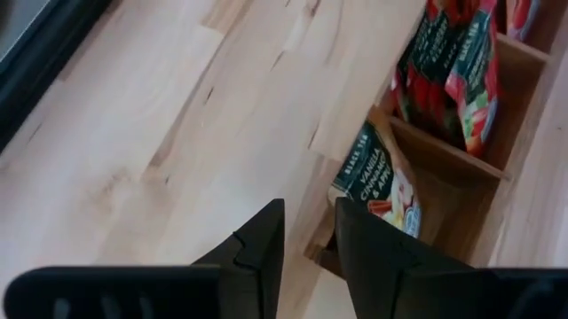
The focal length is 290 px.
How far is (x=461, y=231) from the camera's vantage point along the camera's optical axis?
14.9 cm

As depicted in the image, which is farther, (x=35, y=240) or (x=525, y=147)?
(x=35, y=240)

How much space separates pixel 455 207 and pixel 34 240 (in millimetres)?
261

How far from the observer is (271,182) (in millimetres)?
189

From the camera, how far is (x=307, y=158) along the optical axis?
0.194 m

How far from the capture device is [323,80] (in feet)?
0.681

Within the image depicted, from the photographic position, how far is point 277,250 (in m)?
0.081

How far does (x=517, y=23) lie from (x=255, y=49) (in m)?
0.167

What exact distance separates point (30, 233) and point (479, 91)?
27.1 centimetres

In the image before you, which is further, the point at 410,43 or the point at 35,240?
the point at 35,240

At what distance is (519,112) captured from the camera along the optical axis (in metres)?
0.155

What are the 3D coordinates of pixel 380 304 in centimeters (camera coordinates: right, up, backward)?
(2.2, -3.4, -6.8)

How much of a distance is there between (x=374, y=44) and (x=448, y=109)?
0.335ft

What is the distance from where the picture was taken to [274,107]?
0.202 meters

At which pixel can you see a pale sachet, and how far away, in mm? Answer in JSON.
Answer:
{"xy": [380, 177], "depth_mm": 132}

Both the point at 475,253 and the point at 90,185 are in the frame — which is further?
the point at 90,185

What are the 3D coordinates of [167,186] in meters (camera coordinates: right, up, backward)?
(-0.078, -0.016, -0.188)

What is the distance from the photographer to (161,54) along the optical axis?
0.694ft
